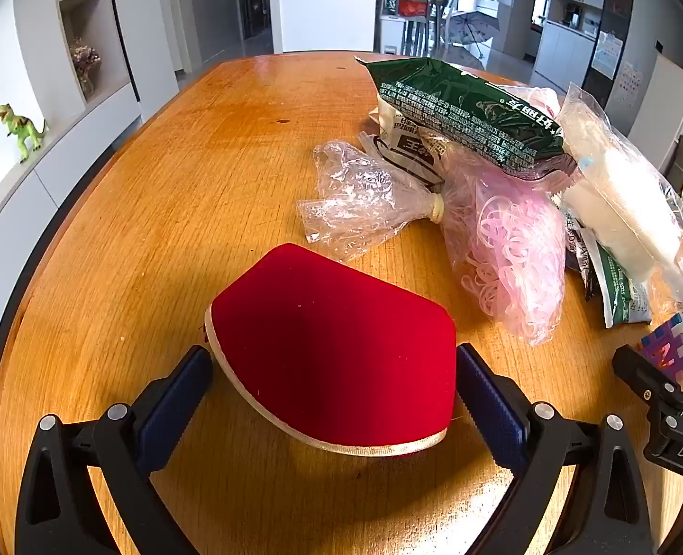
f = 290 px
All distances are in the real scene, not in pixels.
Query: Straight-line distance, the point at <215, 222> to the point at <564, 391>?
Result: approx 7.7 inches
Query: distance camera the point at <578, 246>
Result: Close to 5.5 inches.
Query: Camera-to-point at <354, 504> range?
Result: Its depth is about 3.0 inches.
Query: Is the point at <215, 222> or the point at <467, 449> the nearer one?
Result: The point at <467, 449> sits closer.
